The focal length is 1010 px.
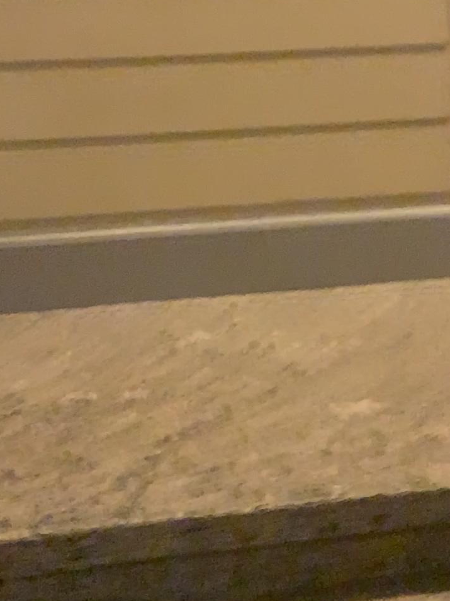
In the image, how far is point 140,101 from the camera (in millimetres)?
3834

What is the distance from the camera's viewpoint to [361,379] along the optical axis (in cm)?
230

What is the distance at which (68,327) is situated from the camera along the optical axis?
324cm

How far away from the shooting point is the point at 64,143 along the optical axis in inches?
150

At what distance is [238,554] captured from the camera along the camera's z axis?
163cm

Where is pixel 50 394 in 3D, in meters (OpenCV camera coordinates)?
(-0.40, 0.21, 2.37)

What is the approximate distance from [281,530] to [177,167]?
2449mm

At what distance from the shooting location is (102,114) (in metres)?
3.82

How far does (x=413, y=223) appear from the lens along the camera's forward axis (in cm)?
399

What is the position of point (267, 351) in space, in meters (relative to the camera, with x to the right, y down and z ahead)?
(0.11, 0.13, 2.68)

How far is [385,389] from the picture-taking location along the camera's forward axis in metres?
2.20

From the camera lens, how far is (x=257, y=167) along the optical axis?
394 cm

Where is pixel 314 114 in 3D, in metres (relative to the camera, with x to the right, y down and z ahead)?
(0.35, -0.73, 3.94)

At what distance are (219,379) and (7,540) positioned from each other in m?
0.91
